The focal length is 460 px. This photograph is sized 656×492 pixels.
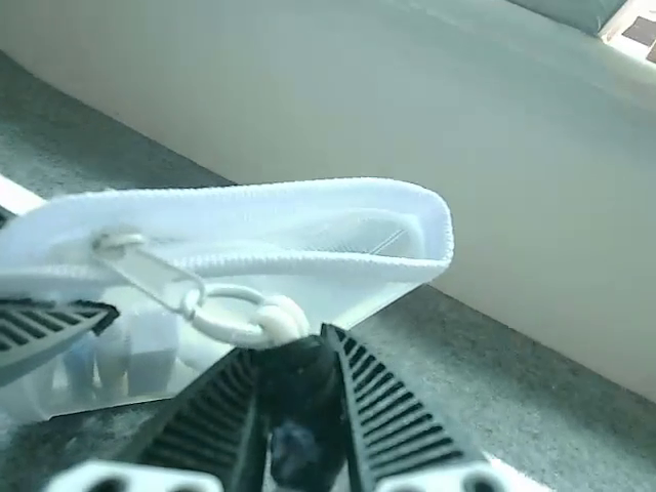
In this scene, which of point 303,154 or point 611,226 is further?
point 303,154

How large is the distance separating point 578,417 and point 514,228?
6.89 inches

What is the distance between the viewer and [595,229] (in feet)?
1.362

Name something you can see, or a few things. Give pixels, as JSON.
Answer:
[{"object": "ring", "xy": [238, 313]}]

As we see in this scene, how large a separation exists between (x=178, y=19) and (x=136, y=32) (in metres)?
0.060

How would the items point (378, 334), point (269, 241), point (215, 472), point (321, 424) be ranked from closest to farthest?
point (215, 472)
point (321, 424)
point (269, 241)
point (378, 334)

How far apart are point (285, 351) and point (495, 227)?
38.1 centimetres

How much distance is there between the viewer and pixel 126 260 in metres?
0.109

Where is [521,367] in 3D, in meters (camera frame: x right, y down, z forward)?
(0.169, 0.112, 0.431)

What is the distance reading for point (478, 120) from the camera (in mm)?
414

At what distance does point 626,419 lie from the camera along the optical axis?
1.384ft

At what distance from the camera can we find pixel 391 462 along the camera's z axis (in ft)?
0.257

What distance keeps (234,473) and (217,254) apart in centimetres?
5.5

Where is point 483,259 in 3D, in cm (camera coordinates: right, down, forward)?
(14.5, 1.3, 46.4)

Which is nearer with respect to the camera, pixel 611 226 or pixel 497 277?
pixel 611 226

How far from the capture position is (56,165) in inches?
17.55

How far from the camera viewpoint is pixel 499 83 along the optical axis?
394 mm

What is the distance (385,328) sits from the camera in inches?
16.09
